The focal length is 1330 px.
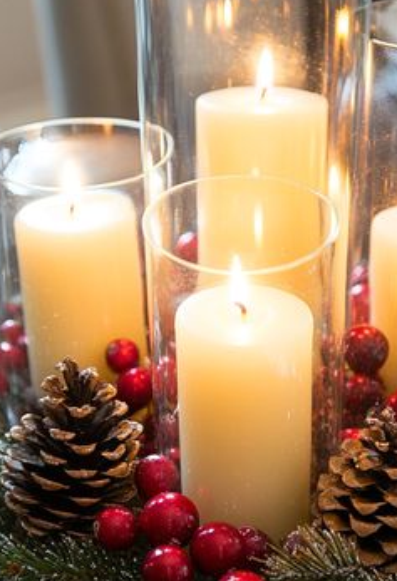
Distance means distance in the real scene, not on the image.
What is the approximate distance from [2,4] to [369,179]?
2.33 meters

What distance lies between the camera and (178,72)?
2.34 feet

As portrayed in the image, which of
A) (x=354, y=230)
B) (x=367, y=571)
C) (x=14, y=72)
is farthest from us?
(x=14, y=72)

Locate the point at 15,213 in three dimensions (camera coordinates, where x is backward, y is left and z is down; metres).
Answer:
(-0.73, 0.10, -0.04)

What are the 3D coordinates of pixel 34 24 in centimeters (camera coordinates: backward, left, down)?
(-297, 36, -59)

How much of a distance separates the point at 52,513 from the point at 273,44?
270mm

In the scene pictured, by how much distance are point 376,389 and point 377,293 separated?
5cm

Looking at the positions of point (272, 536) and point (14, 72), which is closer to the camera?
point (272, 536)

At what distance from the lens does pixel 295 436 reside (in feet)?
2.12

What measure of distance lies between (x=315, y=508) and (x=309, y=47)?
0.79 ft

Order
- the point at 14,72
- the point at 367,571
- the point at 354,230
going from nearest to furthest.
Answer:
the point at 367,571, the point at 354,230, the point at 14,72

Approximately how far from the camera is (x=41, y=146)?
0.78 m

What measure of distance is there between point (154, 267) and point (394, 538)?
17 centimetres

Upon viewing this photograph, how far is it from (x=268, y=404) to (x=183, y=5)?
8.4 inches

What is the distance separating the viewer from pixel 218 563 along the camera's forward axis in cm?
62

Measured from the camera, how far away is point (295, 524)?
0.67m

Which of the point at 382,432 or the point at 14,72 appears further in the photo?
the point at 14,72

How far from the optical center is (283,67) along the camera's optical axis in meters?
0.72

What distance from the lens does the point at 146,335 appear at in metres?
0.77

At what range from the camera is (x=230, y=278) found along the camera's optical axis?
62 centimetres

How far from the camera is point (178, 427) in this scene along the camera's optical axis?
667 millimetres

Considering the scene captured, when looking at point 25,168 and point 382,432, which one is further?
point 25,168

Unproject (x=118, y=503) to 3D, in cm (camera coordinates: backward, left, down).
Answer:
(-67, 4, 11)
